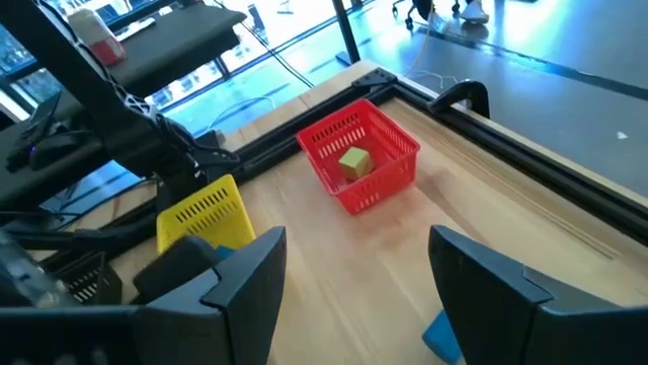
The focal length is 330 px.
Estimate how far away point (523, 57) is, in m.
2.045
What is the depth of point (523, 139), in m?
0.377
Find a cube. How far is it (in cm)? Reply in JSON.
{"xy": [356, 163], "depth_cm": 42.1}
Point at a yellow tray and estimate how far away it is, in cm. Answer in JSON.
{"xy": [208, 216], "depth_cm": 46.6}
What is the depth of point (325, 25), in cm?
335.7
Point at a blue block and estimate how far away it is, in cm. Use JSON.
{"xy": [439, 339], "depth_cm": 24.7}
